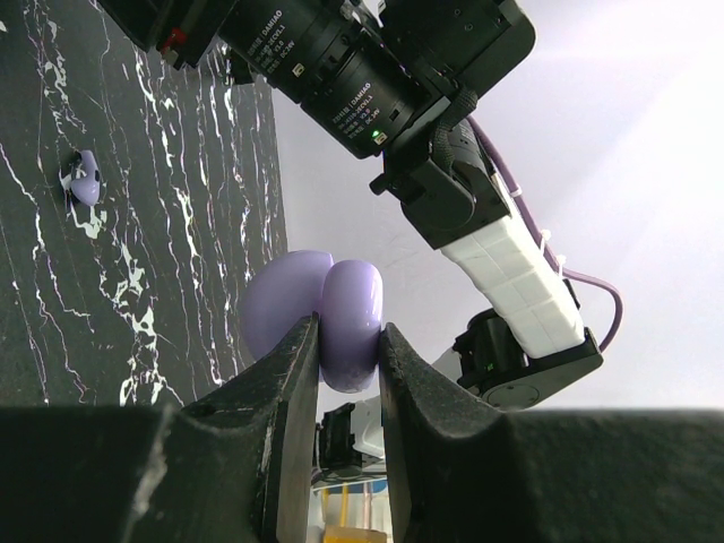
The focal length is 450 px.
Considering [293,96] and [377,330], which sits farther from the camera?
[293,96]

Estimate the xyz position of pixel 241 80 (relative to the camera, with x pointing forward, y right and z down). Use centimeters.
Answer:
(54.2, -13.8, -23.8)

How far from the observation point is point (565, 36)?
0.707 m

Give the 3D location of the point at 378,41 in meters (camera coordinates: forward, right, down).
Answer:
(0.238, 0.013, -0.126)

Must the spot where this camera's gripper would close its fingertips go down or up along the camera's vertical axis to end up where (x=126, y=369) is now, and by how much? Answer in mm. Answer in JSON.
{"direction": "down", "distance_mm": 42}

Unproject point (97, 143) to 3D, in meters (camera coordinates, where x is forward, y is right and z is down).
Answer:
(0.266, -0.155, -0.080)

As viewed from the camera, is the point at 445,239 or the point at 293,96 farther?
the point at 445,239

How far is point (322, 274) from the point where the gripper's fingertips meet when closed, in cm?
2.1

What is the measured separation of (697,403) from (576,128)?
1.948 ft

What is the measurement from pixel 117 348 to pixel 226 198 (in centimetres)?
25.0

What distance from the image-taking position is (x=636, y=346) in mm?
837

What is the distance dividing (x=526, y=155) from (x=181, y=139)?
58.8 centimetres

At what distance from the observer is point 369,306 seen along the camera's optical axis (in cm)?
13.7

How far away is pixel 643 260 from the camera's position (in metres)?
0.791

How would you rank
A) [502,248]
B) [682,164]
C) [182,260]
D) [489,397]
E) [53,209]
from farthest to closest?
1. [682,164]
2. [489,397]
3. [182,260]
4. [502,248]
5. [53,209]

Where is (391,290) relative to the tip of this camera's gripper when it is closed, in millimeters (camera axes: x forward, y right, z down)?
(697, 74, 11)

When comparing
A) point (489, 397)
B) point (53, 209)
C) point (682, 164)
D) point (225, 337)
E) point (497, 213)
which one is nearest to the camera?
point (53, 209)

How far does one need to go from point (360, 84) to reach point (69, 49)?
165mm

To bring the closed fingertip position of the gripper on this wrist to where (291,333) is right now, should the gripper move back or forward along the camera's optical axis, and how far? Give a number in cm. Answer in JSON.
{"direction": "back", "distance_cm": 1.8}

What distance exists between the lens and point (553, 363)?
1.307 feet

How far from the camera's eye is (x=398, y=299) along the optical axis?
2.794 feet

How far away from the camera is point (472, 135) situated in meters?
0.290

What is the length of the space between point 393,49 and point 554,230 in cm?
65.8

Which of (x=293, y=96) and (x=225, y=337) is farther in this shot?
(x=225, y=337)

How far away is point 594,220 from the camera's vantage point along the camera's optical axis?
0.779 m

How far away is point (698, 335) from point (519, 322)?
67.3cm

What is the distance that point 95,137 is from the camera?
26.5 centimetres
